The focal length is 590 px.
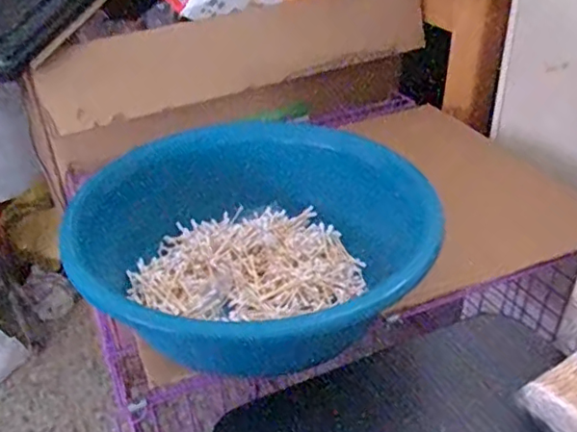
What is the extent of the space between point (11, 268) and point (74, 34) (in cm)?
72.8

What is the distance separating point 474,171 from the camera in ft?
3.428

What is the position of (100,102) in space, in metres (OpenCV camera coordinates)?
(-0.306, -0.185, 0.941)

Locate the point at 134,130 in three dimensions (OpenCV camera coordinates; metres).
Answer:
(-0.260, -0.144, 0.977)

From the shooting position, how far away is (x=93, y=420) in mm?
1127

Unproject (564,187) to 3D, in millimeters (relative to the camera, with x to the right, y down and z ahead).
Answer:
(418, -43, 924)

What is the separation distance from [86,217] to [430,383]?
0.430 metres

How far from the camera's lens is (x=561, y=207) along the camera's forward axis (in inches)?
36.80

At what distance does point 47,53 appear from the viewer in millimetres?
798

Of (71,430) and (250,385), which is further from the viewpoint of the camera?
(71,430)

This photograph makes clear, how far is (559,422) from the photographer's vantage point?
53.7 centimetres

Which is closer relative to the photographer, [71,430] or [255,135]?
[255,135]

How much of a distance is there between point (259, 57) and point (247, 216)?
431 mm

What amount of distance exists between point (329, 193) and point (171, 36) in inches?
15.77

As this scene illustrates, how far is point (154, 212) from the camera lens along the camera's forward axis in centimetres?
73.2

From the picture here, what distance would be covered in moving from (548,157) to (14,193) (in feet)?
3.656

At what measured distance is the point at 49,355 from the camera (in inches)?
49.79

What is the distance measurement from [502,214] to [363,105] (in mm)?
350

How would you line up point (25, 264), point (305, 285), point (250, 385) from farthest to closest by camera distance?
point (25, 264), point (305, 285), point (250, 385)

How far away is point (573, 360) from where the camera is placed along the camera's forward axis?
0.575m

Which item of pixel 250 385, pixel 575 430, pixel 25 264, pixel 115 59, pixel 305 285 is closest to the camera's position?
pixel 575 430

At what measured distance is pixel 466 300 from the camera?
720mm

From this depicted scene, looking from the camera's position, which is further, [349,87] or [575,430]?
[349,87]
